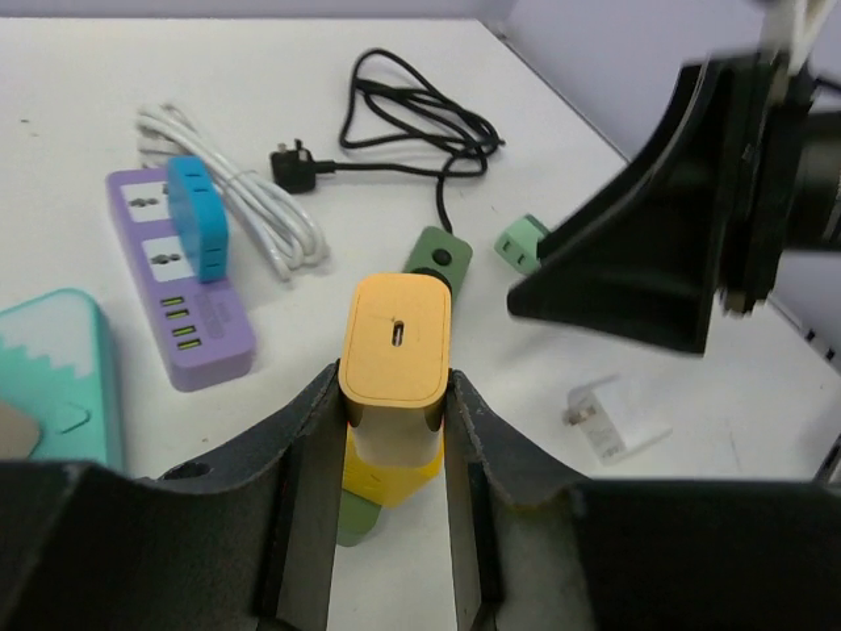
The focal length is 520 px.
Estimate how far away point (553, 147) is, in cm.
62.4
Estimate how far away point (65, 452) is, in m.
0.235
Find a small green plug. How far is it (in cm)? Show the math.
Location: (515, 246)
Opposite edges: (508, 262), (543, 226)
Size in the image = sqrt((543 - 508)^2 + (262 - 226)^2) = 50 px
Physical size ≈ 4.7 cm
Depth = focal length * physical size / size in the image = 520 * 4.7 / 50 = 48.9 cm
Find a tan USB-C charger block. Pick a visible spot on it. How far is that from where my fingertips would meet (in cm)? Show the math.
Where the fingertips would meet: at (398, 380), depth ≈ 14.9 cm
Tan USB-C charger block: at (396, 358), depth ≈ 13.0 cm
Ahead = object depth - fingertip depth = 13.0 - 14.9 = -1.9 cm
Right of the fingertips ≈ 0.0 cm
Down from the fingertips ≈ -0.8 cm
Distance = sqrt(ahead^2 + right^2 + down^2) = sqrt((-1.9)^2 + 0.0^2 + (-0.8)^2) = 2.1 cm
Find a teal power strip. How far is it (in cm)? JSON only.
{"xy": [57, 351], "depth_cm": 25.1}
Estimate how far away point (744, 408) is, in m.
0.475
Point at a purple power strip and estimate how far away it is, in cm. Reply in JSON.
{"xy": [197, 318], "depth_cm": 30.4}
